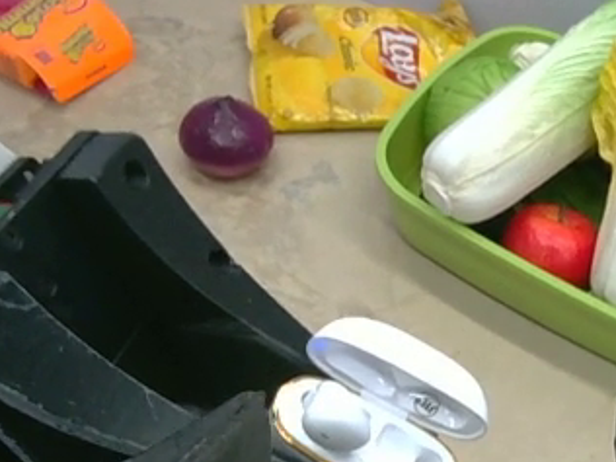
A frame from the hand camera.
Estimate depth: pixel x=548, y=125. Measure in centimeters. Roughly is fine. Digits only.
53
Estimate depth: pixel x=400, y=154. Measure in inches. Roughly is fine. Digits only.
25
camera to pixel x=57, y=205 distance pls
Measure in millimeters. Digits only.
201
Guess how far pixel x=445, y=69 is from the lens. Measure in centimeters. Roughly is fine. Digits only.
67
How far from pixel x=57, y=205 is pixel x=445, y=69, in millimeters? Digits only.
524
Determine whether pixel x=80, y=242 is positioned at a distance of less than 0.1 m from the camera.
No.
